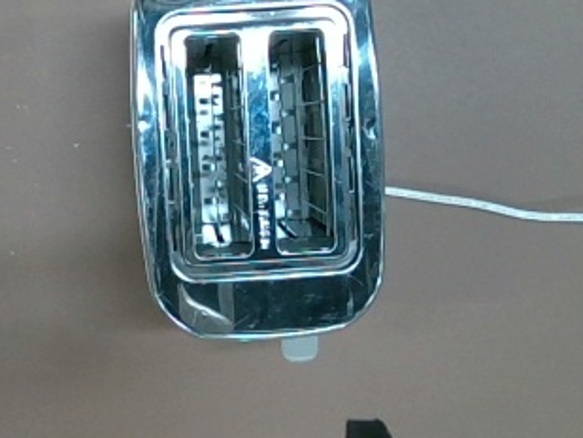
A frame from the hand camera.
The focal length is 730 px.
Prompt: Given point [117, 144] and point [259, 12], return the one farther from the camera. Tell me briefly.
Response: Point [117, 144] is farther.

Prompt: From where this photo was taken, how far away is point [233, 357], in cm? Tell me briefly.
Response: About 65.5 cm.

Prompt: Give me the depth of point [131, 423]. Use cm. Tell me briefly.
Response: About 65.0 cm from the camera.

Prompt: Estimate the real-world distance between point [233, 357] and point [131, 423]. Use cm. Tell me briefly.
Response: That's roughly 10.9 cm.

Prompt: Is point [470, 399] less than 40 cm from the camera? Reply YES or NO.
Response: NO

